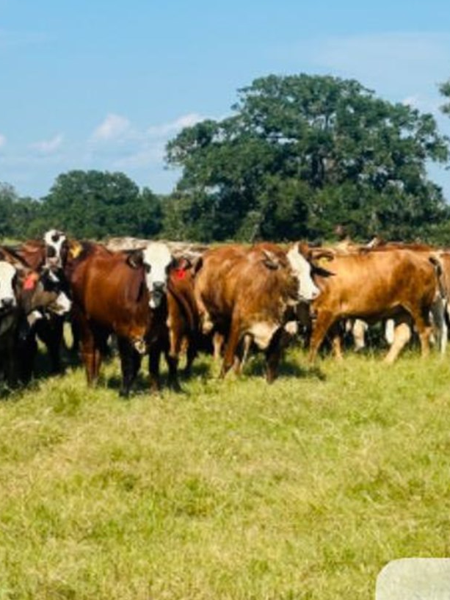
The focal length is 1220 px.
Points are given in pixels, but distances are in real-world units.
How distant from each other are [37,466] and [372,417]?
3406 millimetres

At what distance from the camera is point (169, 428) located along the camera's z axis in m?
10.9

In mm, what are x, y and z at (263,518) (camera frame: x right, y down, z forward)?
(257, 1449, 8121)

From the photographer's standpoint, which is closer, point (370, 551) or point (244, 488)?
point (370, 551)

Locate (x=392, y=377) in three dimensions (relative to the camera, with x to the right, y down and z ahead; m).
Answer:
(1.94, 0.90, 14.19)

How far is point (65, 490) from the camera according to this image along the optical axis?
350 inches

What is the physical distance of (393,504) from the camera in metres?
8.32

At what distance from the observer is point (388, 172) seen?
57.5 metres

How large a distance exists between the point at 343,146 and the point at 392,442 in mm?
48845

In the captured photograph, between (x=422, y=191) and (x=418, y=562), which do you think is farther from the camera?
(x=422, y=191)

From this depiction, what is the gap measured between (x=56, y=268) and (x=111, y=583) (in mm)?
8043

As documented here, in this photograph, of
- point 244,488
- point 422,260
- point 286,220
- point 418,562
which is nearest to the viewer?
point 418,562

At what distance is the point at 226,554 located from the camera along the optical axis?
7.24 metres

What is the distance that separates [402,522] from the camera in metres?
7.88

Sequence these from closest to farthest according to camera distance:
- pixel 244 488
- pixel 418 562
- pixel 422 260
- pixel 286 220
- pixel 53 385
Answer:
pixel 418 562 → pixel 244 488 → pixel 53 385 → pixel 422 260 → pixel 286 220

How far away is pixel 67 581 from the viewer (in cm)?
687

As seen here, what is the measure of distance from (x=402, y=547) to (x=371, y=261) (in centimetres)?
902

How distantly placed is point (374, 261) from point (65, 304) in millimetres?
4398

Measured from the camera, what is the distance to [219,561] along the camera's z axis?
712 centimetres

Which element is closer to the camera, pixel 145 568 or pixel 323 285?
pixel 145 568

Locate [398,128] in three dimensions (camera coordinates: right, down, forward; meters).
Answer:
(8.31, -8.24, 58.27)

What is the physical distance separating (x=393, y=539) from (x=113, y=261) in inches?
268

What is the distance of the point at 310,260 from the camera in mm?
14177
